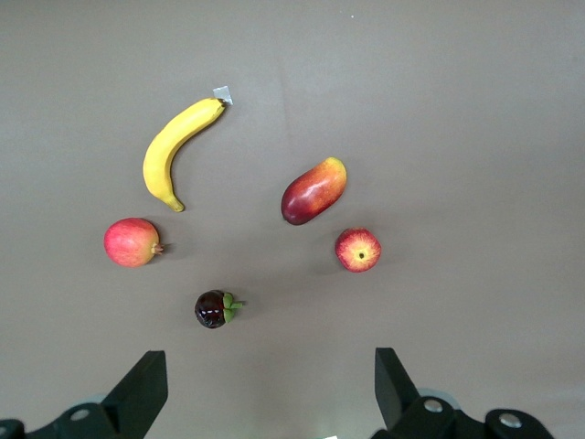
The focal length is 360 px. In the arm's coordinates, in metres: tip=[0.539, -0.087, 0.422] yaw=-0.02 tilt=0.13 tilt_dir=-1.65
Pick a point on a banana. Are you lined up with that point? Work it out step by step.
Banana: pixel (202, 113)
Going straight down, the gripper lands at: (290, 211)
Error right in the picture ≈ -0.127 m
Error up in the picture ≈ 0.144 m
Picture right, in the arm's axes = (cos(yaw), sin(yaw)) = (cos(-0.02), sin(-0.02)) = (1.000, -0.020)
Picture up, in the arm's axes = (-sin(yaw), cos(yaw)) = (0.020, 1.000)
Move = error right × picture right + error up × picture up = -0.127 × (1.000, -0.020) + 0.144 × (0.020, 1.000) = (-0.124, 0.147) m
Target = tip + move = (0.539, -0.087) + (-0.124, 0.147) = (0.415, 0.060) m
Length of the move = √((-0.124)² + 0.147²) = 0.192 m
Lined up (within 0.02 m)? 0.192 ≥ 0.02, so no
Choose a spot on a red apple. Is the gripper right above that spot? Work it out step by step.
Red apple: pixel (358, 249)
Going straight down, the gripper lands at: (290, 211)
Error right in the picture ≈ 0.102 m
Error up in the picture ≈ -0.058 m
Picture right, in the arm's axes = (cos(yaw), sin(yaw)) = (cos(-0.02), sin(-0.02)) = (1.000, -0.020)
Picture up, in the arm's axes = (-sin(yaw), cos(yaw)) = (0.020, 1.000)
Move = error right × picture right + error up × picture up = 0.102 × (1.000, -0.020) + (-0.058) × (0.020, 1.000) = (0.101, -0.060) m
Target = tip + move = (0.539, -0.087) + (0.101, -0.060) = (0.640, -0.147) m
Length of the move = √(0.101² + (-0.060)²) = 0.117 m
Lined up (within 0.02 m)? 0.117 ≥ 0.02, so no
